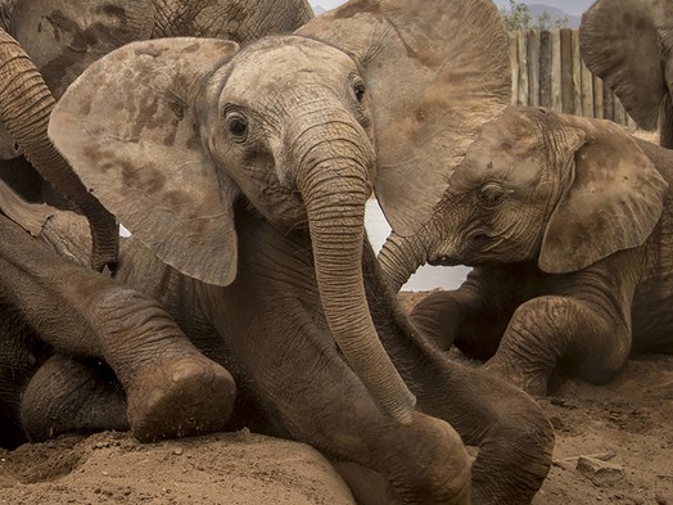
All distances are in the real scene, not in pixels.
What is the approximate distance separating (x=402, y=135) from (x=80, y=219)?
6.17 feet

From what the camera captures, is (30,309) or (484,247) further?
(484,247)

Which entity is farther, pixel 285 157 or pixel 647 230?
pixel 647 230

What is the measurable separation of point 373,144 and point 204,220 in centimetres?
52

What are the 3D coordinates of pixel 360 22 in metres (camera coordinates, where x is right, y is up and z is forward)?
(0.07, 0.70, 5.12)

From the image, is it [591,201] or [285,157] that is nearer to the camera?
[285,157]

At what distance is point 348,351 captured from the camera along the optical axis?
4.33 metres

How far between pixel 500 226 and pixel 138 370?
2713 millimetres

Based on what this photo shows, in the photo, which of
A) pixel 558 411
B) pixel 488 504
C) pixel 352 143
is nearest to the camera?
pixel 352 143

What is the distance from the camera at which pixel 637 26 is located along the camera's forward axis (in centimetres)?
1041

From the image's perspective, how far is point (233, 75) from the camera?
15.2ft

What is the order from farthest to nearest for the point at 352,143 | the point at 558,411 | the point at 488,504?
the point at 558,411 > the point at 488,504 > the point at 352,143

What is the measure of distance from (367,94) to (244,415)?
1053 mm

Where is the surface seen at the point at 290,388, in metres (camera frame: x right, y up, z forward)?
(-0.13, -0.39, 4.87)

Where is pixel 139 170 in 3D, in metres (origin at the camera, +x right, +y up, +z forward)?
(-0.56, 0.23, 4.82)

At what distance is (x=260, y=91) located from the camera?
4.47 meters

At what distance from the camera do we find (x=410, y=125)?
4964 mm

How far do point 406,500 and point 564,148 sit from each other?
9.55 ft

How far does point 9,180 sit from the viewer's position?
25.4 feet

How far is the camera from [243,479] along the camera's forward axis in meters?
4.45

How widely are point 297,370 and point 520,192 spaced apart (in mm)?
2544

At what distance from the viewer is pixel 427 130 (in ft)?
16.3

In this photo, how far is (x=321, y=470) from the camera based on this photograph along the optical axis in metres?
4.64
